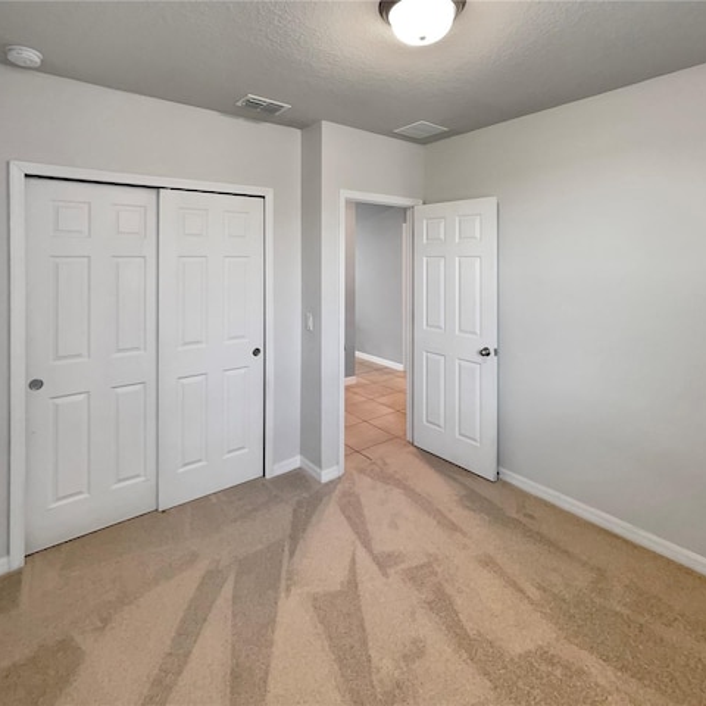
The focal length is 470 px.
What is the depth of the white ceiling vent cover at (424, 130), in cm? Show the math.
Edge pixels: (393, 131), (448, 129)
Physical span ≈ 37.2 cm
Span in the image = √((448 - 393)² + (131 - 129)²) = 55 px
Distance = focal length · physical span / span in the image = 470 · 37.2 / 55 = 317.9 cm
